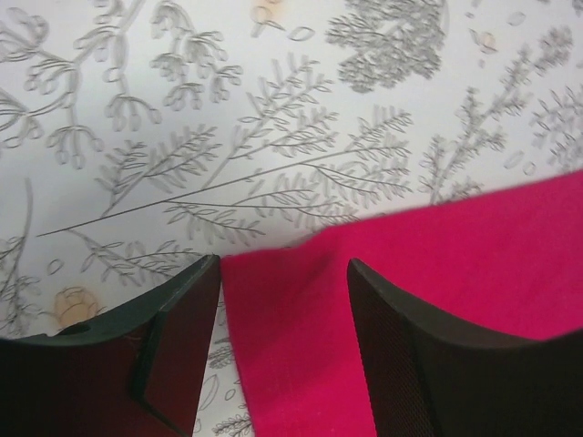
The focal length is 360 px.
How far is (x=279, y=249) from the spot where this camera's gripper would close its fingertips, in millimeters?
11

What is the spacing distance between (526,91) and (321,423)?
194mm

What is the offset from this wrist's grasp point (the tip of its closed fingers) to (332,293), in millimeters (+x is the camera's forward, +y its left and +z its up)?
(20, -24, -16)

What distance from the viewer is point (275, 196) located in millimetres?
152

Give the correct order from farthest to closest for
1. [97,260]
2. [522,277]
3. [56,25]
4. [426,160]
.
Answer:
[522,277], [426,160], [97,260], [56,25]

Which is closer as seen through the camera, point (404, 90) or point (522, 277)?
point (404, 90)

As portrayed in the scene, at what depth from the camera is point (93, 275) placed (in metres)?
0.143

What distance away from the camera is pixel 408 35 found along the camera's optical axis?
148 mm

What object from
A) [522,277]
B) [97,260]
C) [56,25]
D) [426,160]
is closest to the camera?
[56,25]

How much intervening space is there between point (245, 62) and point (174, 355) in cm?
10.6

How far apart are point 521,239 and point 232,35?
17.3 centimetres

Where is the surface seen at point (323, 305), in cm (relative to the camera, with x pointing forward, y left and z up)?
(17.0, -1.9, -4.0)

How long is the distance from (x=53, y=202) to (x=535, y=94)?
216 millimetres

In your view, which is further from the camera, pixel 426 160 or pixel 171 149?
pixel 426 160

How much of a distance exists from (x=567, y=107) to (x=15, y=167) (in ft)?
0.802

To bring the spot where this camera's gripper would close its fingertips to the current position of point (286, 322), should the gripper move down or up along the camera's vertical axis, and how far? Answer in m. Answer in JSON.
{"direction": "down", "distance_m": 0.029}

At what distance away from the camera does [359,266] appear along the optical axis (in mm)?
131

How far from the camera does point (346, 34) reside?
14.2 centimetres

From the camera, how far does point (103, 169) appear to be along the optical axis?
5.30 inches

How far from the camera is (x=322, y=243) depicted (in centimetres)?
16.2

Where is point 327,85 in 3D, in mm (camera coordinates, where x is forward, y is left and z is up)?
(145, -18, 56)

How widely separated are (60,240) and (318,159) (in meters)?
0.108

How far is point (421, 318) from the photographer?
8.3cm

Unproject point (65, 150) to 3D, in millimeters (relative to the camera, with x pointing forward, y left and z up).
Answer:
(130, 81, 26)

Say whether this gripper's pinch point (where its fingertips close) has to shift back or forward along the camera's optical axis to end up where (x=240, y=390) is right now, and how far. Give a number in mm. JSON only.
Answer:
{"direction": "forward", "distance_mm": 22}

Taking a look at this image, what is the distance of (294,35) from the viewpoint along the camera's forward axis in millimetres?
138

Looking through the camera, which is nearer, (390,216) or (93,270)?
(93,270)
